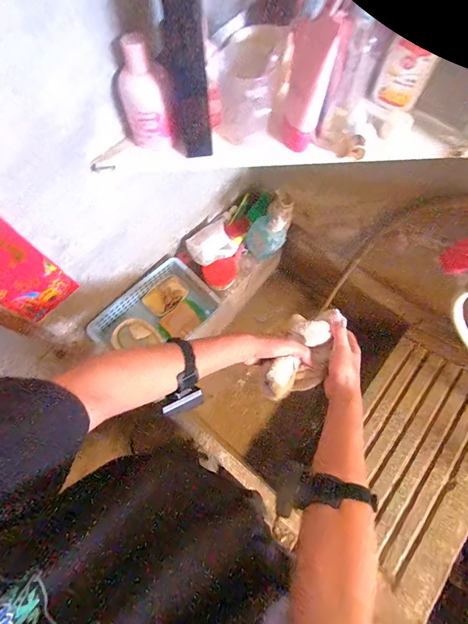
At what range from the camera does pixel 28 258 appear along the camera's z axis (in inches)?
18.06

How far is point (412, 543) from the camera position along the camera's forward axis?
58.6cm

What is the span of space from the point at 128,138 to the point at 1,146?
0.534 feet

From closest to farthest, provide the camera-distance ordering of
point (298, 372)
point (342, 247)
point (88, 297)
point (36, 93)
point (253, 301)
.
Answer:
point (36, 93) → point (298, 372) → point (88, 297) → point (342, 247) → point (253, 301)

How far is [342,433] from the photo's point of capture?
0.454 meters

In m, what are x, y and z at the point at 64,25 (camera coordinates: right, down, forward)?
(-0.170, -0.287, 0.315)

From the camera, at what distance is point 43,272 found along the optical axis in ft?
1.625

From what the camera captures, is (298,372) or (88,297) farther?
(88,297)

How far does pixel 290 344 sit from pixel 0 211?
44.7 cm

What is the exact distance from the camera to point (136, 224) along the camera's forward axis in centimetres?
58.4

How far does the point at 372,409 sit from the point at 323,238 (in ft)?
1.436

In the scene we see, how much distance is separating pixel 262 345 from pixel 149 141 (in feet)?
1.123

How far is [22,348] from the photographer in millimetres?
574

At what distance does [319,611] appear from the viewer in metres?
0.321

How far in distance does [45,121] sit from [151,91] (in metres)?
0.126

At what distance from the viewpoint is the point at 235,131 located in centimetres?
43.5

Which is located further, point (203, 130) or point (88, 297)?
point (88, 297)

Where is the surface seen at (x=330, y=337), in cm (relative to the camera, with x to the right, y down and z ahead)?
(15.9, 4.2, 52.0)

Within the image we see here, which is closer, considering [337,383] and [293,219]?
[337,383]

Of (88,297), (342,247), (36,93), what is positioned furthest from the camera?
(342,247)

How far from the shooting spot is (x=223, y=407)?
880mm

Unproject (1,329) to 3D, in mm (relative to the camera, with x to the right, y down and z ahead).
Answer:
(-379, 29, 512)

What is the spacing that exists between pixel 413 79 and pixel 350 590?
61.9cm
